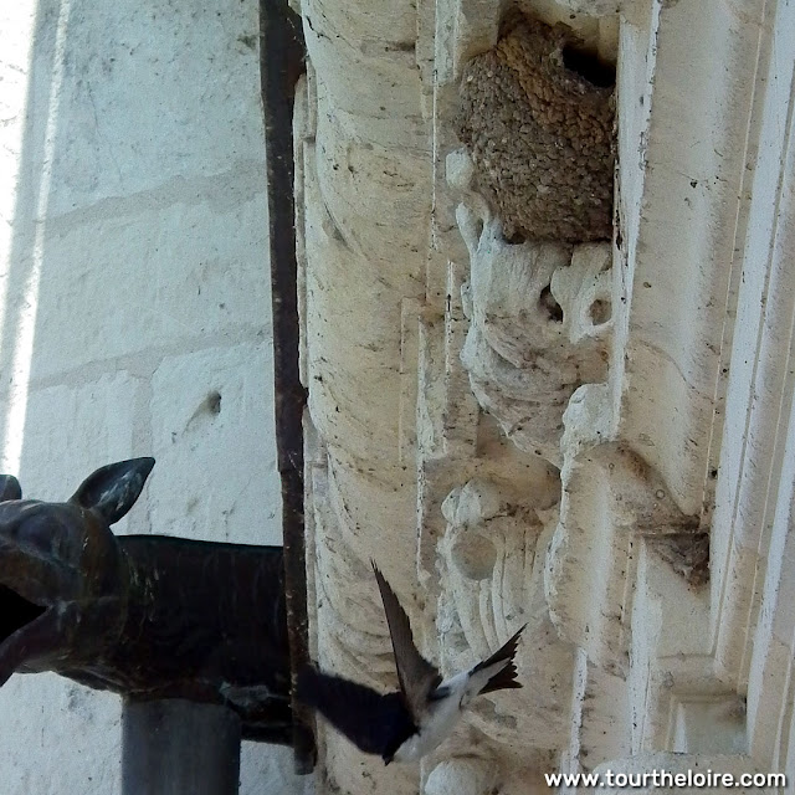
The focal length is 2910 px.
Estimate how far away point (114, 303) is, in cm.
335.3
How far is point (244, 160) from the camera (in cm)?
332.8
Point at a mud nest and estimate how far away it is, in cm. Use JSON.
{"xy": [540, 132], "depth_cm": 193.0}
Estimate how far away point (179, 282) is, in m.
3.32
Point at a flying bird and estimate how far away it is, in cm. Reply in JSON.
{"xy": [415, 695], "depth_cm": 226.8}
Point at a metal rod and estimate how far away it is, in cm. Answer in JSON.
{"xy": [179, 748], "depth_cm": 265.5}
